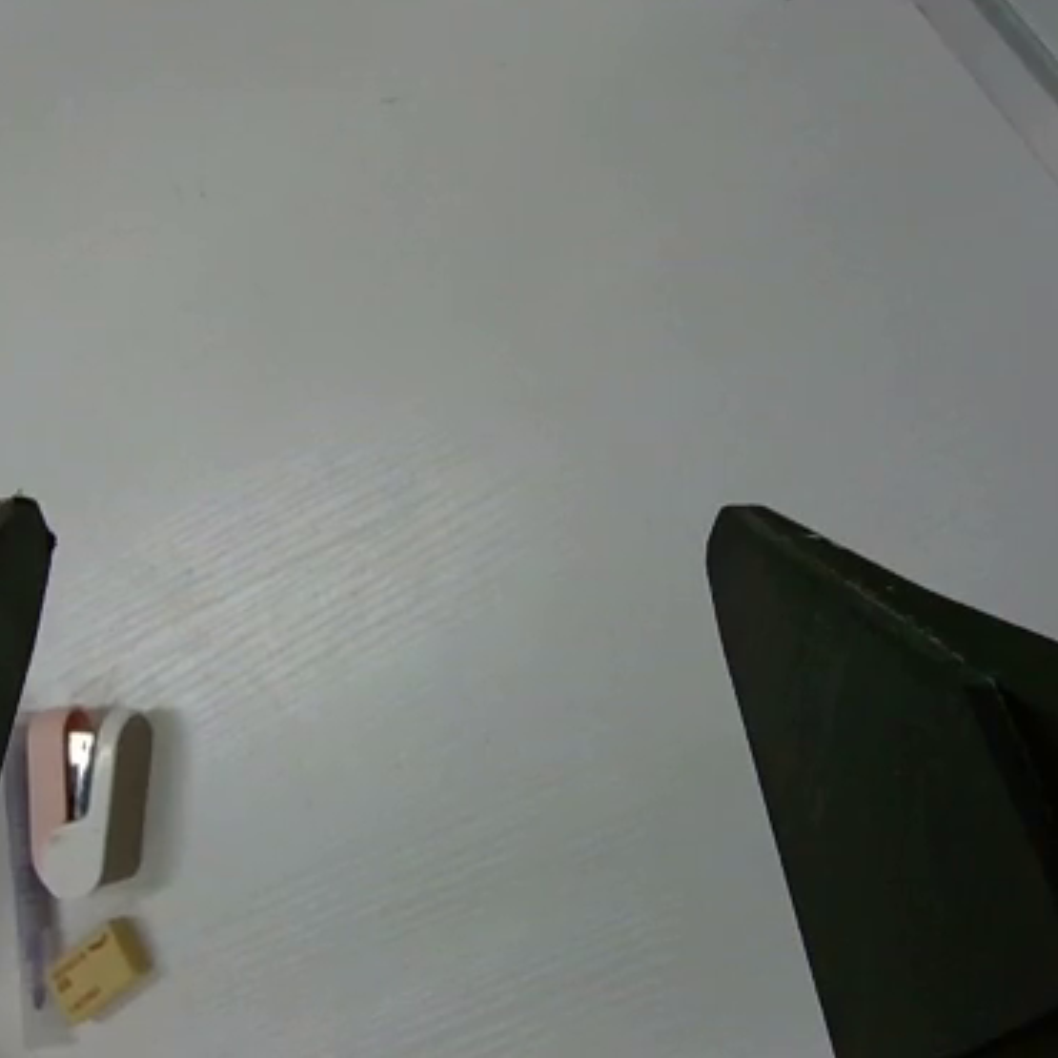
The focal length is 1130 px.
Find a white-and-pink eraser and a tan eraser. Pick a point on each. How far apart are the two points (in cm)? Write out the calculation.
White-and-pink eraser: at (84, 799), depth ≈ 39.8 cm
Tan eraser: at (98, 967), depth ≈ 39.5 cm
Gap in the image plane ≈ 5.9 cm
Depth gap = 39.8 − 39.5 = 0.3 cm
Total distance = √(gap in the image plane² + depth gap²) = √(5.9² + 0.3²) = 5.9 cm
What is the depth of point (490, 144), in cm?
43.3
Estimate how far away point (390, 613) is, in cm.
40.0
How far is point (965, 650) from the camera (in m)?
0.091
